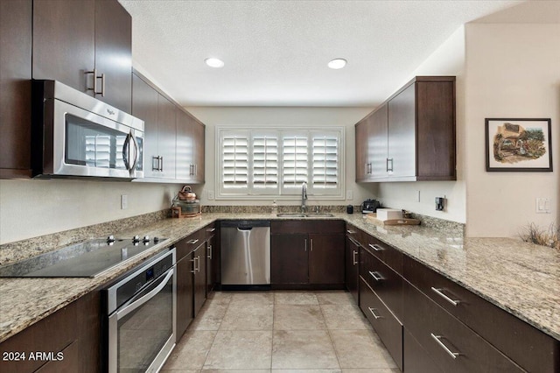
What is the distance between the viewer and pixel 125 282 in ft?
4.40

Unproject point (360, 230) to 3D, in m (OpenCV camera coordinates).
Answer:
(0.78, 0.43, 2.70)

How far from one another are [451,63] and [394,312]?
1951 mm

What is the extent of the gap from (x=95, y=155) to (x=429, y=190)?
8.50 ft

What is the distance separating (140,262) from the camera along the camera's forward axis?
1.50m

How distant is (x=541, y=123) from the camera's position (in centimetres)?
201

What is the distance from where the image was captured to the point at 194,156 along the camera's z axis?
11.5 feet

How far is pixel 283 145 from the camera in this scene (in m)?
3.99

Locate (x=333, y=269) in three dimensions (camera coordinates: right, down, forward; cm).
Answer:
(65, 100, 336)

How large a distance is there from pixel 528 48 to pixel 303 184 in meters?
2.59

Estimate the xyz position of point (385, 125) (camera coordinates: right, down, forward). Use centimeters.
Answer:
(108, -62, 283)

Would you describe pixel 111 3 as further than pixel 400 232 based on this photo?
No

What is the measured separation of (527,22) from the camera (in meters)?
2.03

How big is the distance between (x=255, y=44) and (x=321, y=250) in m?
2.34

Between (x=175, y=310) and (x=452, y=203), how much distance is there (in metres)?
2.28

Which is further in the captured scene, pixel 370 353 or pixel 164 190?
pixel 164 190

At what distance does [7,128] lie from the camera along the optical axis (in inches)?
40.3

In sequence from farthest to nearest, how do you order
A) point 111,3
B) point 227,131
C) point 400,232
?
point 227,131, point 400,232, point 111,3

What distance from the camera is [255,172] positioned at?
397 cm

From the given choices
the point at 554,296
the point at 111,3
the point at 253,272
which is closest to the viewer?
the point at 554,296

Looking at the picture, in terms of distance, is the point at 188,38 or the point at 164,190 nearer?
the point at 188,38

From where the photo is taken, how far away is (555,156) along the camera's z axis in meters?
2.01

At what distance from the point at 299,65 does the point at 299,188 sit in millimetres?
1775
